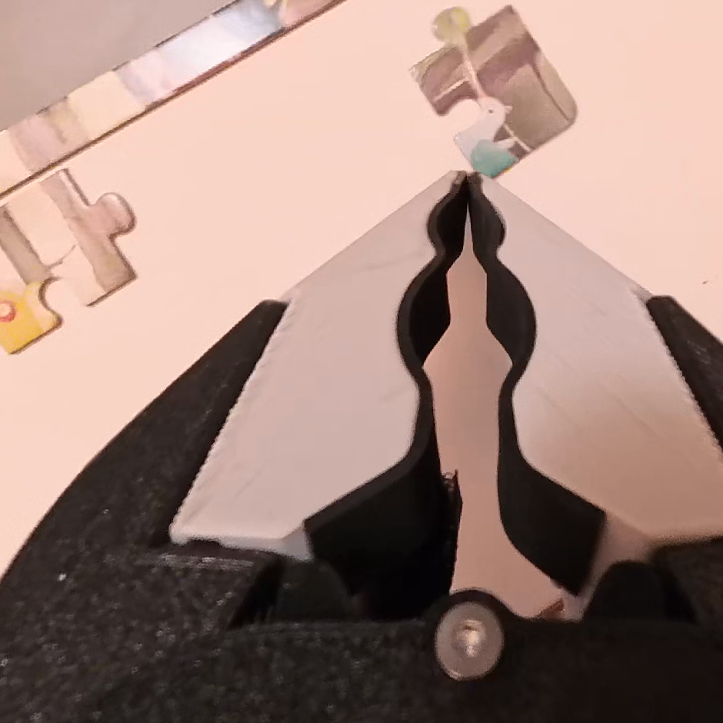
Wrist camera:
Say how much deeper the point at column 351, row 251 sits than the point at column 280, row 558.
37 millimetres.

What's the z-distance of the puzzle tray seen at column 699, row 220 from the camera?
141 millimetres.

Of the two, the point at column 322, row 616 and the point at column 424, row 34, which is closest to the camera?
The point at column 322, row 616.

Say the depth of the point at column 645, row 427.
73 millimetres.

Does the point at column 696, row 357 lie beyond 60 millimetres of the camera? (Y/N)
Y.

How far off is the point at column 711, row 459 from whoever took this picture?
68 millimetres.

